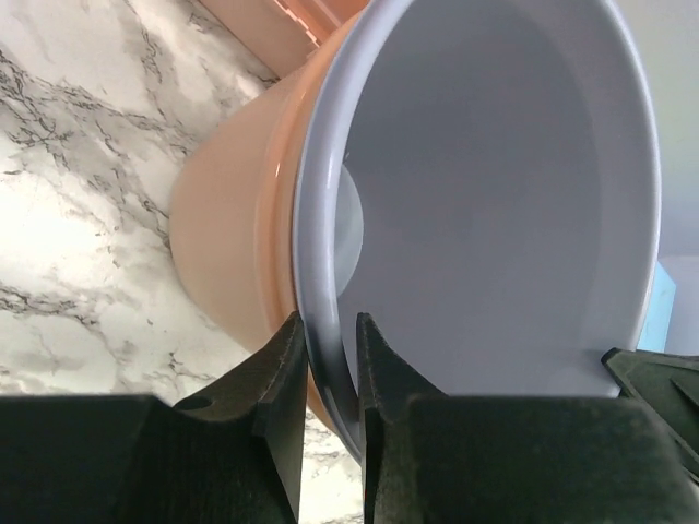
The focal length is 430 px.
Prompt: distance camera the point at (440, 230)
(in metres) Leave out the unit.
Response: 0.328

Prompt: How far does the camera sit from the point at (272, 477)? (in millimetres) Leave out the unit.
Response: 71

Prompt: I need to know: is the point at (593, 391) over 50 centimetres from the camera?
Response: Nope

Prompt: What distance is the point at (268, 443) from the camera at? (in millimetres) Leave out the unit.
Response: 66

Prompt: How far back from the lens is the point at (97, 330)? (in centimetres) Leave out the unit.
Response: 33.1

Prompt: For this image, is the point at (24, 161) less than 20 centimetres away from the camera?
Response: Nope

